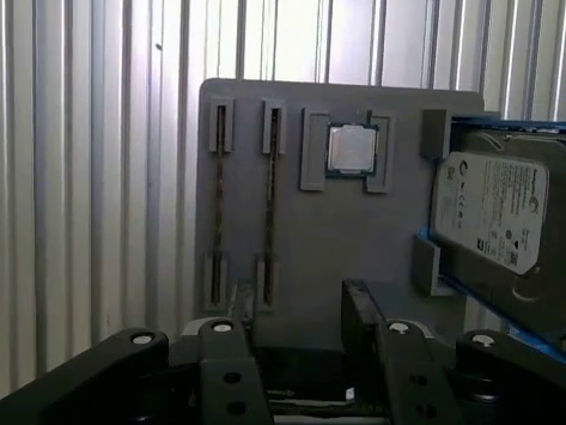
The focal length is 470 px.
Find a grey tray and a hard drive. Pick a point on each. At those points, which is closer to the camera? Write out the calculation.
Grey tray: pixel (384, 271), depth: about 35.2 cm
Hard drive: pixel (510, 222), depth: about 25.3 cm
Compare the depths: 25.3 < 35.2
Closer to the camera: hard drive
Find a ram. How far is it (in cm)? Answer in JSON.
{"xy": [271, 204], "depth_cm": 33.7}
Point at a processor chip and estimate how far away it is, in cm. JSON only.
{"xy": [351, 150], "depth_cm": 32.9}
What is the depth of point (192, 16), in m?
0.330
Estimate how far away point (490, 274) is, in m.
0.271
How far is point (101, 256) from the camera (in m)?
0.343
